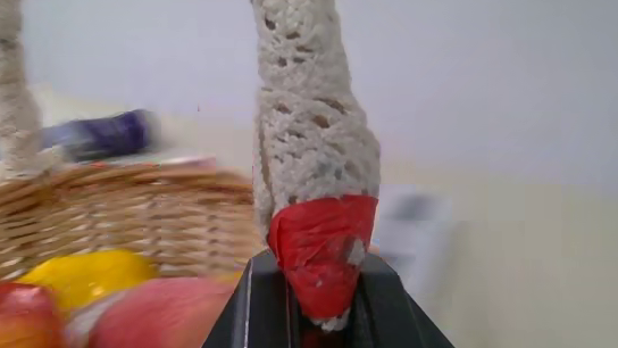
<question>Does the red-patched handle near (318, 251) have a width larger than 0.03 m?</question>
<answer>no</answer>
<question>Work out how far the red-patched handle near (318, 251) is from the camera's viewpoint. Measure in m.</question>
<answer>0.067</answer>
